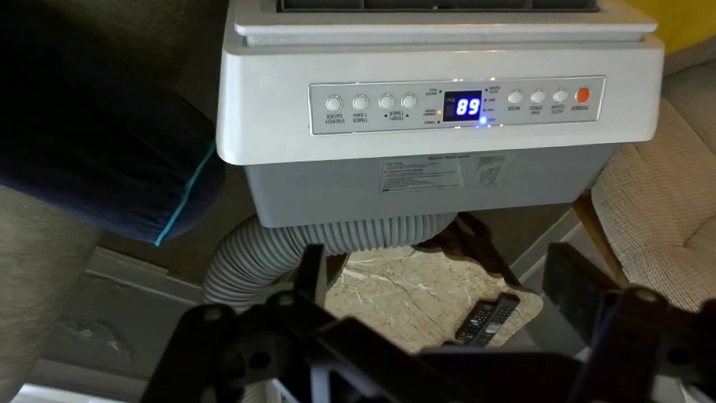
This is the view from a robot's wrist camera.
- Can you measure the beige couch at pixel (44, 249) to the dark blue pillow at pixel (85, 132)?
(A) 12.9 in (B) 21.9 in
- (A)
